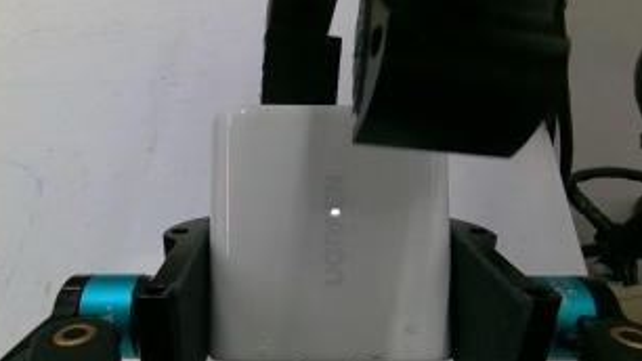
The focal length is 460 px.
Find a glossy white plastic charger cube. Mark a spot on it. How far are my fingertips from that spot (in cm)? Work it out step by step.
Where the fingertips would meet: pixel (324, 255), depth ≈ 11.2 cm
Glossy white plastic charger cube: pixel (330, 219), depth ≈ 7.8 cm
Ahead = object depth - fingertip depth = 7.8 - 11.2 = -3.4 cm
Right of the fingertips ≈ -0.2 cm
Down from the fingertips ≈ -0.7 cm
Straight-line distance = √(ahead² + right² + down²) = √((-3.4)² + (-0.2)² + (-0.7)²) = 3.5 cm
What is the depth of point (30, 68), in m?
0.336
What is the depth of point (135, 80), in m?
0.318
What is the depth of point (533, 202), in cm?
24.1
